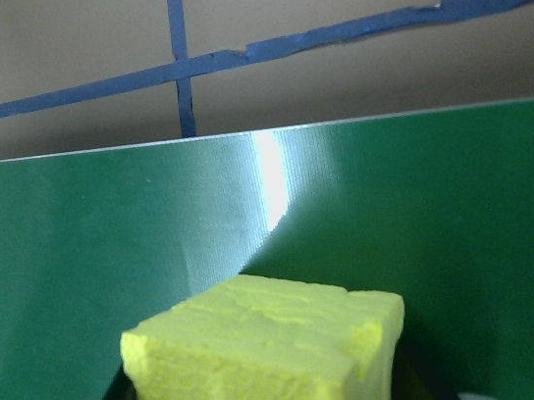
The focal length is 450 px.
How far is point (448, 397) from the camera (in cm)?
11.5
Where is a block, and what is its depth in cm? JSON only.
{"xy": [266, 363], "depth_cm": 9.7}
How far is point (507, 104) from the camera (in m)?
0.11
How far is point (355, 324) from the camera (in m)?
0.12
